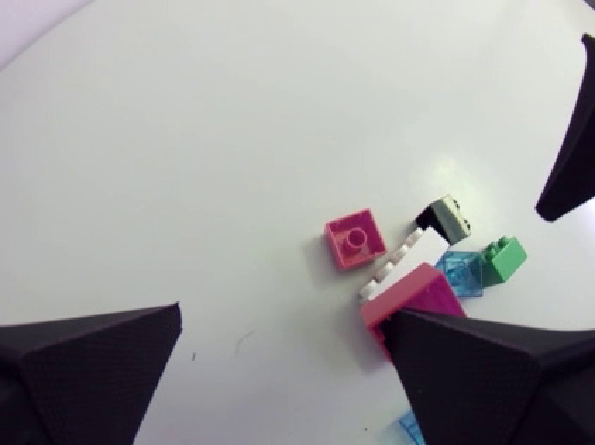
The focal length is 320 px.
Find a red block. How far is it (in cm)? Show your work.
Location: (351, 231)
Endpoints: (345, 216), (363, 262)
Apparent size = √((363 - 345)² + (262 - 216)²) = 49 px
Actual size ≈ 3.3 cm
Depth = focal length · actual size / apparent size = 320 · 3.3 / 49 = 21.6 cm
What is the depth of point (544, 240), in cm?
21.0
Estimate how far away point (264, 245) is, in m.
0.227
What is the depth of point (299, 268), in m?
0.221
